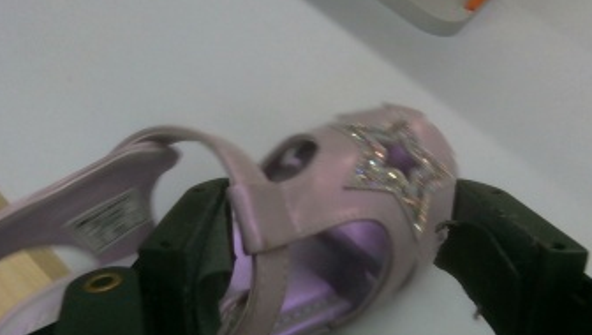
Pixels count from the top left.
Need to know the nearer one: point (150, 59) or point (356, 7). point (150, 59)
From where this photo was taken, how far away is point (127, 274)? around 65 millimeters
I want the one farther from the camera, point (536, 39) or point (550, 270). point (536, 39)
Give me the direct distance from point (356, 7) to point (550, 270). around 225 millimeters
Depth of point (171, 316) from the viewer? around 66 millimeters
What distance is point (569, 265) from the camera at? around 64 millimeters
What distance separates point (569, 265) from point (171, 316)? around 70 millimeters
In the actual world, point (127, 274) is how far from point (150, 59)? around 154 millimeters
